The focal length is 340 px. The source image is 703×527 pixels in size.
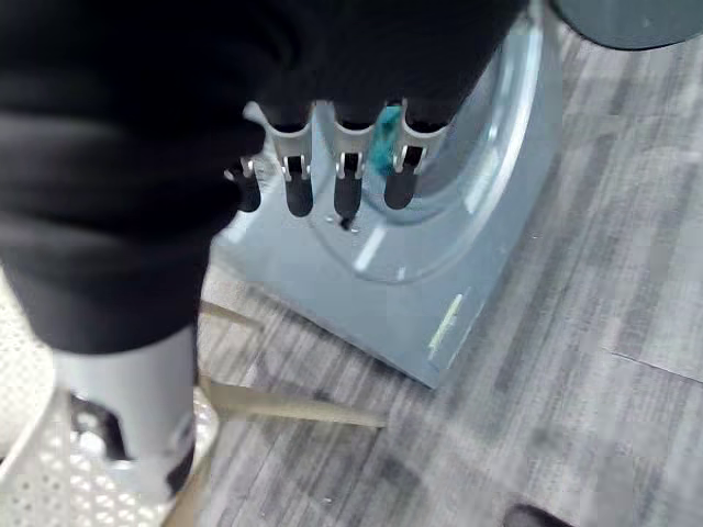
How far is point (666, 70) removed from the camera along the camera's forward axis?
0.69 m

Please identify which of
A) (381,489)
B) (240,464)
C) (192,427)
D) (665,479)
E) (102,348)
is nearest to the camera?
(102,348)

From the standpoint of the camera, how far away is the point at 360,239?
14.53 inches

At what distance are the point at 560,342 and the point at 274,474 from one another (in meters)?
0.65

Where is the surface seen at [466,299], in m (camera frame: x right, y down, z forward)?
(0.214, 0.028, 0.600)

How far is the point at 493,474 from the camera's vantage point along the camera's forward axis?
1.878ft

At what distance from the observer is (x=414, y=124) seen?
0.390 feet

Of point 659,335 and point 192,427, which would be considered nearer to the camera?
point 192,427

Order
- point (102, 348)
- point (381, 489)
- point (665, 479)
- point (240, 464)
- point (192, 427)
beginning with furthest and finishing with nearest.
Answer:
1. point (240, 464)
2. point (381, 489)
3. point (665, 479)
4. point (192, 427)
5. point (102, 348)

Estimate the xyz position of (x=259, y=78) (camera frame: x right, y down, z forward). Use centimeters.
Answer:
(-1.4, -3.5, 5.9)

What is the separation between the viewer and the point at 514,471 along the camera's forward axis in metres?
0.56

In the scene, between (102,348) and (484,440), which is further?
(484,440)

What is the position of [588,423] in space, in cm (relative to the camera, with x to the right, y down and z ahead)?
(38.0, 21.8, 53.8)

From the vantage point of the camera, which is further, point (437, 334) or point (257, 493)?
point (257, 493)

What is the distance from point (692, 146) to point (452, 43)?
0.84m

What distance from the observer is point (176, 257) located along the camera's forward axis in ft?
0.20

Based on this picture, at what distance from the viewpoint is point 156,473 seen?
3.16 inches

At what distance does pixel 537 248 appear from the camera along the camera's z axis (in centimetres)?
67.8

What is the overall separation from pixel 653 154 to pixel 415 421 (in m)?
0.67

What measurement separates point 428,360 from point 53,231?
1.863 ft

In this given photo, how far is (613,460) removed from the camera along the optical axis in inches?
20.01

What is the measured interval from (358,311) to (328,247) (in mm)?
99

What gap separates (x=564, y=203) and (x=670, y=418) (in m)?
0.41
